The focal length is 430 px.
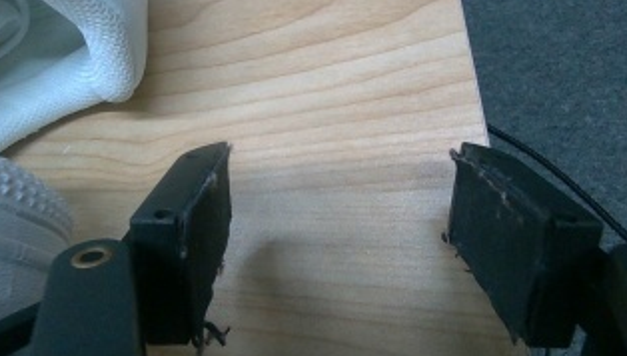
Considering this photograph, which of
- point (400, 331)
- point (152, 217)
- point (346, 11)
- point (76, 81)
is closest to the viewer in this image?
point (152, 217)

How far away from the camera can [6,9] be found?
140 mm

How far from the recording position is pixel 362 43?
144 mm

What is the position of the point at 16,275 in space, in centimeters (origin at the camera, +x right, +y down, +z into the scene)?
(-5.1, 1.7, 7.3)

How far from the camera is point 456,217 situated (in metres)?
0.100

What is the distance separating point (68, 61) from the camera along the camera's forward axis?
13.9cm

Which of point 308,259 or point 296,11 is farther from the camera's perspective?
point 296,11

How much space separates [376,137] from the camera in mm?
126

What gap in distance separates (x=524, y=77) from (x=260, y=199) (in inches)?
34.17

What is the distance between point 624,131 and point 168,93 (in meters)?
0.861

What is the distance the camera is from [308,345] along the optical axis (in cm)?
10.0

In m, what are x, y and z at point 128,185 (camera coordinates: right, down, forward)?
(-0.056, 0.002, 0.129)

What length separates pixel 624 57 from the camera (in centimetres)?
84.2

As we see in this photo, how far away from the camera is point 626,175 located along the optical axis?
28.82 inches

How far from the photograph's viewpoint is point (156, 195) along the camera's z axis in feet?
0.248

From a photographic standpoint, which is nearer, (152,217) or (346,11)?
(152,217)

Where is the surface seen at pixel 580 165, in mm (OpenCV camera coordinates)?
(454, -23, 751)

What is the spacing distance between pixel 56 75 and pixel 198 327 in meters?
0.107

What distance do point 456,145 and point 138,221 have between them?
0.285 feet

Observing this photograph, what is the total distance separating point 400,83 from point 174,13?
0.310ft

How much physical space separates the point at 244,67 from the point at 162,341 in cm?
9.8

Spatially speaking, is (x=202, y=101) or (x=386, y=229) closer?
(x=386, y=229)

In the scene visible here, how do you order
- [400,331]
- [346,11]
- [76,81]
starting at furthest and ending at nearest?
[346,11], [76,81], [400,331]
